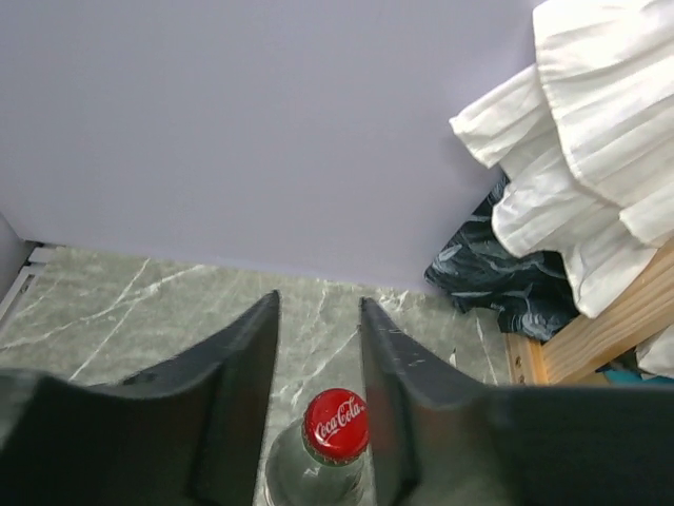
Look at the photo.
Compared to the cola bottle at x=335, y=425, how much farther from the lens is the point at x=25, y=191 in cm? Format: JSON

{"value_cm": 30.9}

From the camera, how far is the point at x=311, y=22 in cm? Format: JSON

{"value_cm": 30.9}

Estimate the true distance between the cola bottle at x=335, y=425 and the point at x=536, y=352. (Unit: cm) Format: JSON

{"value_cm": 36.7}

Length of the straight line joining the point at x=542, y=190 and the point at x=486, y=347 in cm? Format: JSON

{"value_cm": 24.4}

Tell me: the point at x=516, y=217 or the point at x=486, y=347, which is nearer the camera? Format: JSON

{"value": "point at x=516, y=217"}

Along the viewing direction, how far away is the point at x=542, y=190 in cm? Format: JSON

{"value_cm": 32.5}

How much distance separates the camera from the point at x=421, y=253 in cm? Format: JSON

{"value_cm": 49.2}

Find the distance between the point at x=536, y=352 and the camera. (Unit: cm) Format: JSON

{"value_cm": 44.8}

